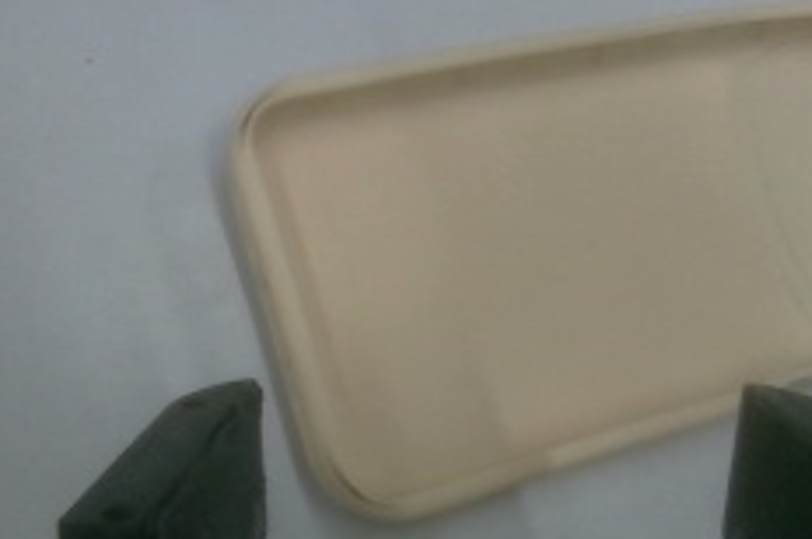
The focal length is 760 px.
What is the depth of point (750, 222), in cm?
17.0
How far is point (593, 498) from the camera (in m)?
0.151
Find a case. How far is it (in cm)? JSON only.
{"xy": [586, 229], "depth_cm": 16.0}
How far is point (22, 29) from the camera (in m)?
0.137
